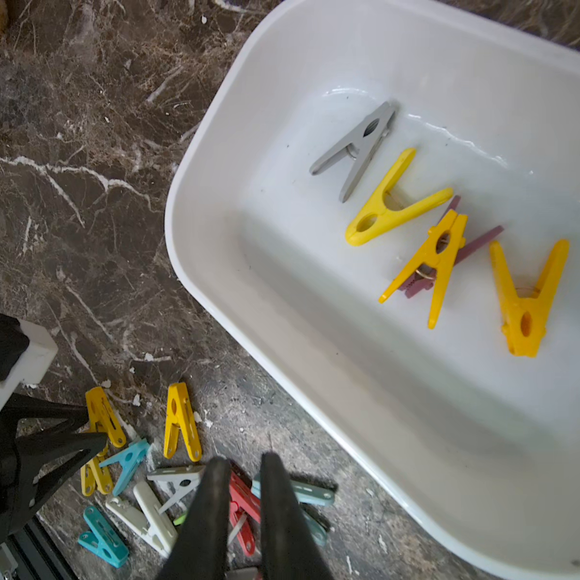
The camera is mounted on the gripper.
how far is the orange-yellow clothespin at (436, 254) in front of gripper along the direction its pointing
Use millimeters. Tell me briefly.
To be level with the orange-yellow clothespin at (436, 254), the gripper must still advance 93 millimeters.
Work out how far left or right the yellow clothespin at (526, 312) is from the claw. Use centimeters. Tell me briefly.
Measured left/right from the fingertips, the yellow clothespin at (526, 312) sits 14 centimeters to the right.
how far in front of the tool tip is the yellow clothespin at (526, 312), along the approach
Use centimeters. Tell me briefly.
To be level with the yellow clothespin at (526, 312), the gripper must still advance 8 centimeters.
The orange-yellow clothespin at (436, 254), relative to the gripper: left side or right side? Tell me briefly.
With respect to the fingers, the orange-yellow clothespin at (436, 254) is located on the right.
